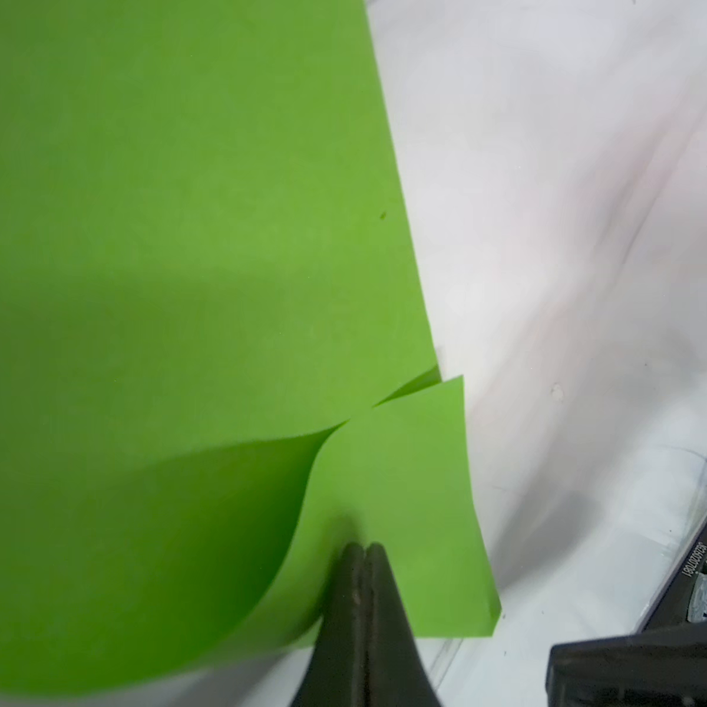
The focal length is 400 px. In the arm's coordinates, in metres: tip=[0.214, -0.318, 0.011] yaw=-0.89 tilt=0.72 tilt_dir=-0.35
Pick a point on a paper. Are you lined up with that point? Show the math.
Paper: at (111, 245)
Going straight down, the gripper lands at: (352, 566)
Offset right in the image ≈ -0.046 m
Offset up in the image ≈ 0.068 m
Image right, in the arm's axes = (cos(yaw), sin(yaw)) = (cos(-0.89), sin(-0.89)) = (0.629, -0.777)
Image up, in the arm's axes = (-sin(yaw), cos(yaw)) = (0.777, 0.629)
Move = offset right × image right + offset up × image up = -0.046 × (0.629, -0.777) + 0.068 × (0.777, 0.629) = (0.024, 0.079) m
Target = tip + move = (0.214, -0.318) + (0.024, 0.079) = (0.238, -0.239) m
Distance to move = √(0.024² + 0.079²) = 0.083 m
Lined up (within 0.02 m)? 0.083 ≥ 0.02, so no
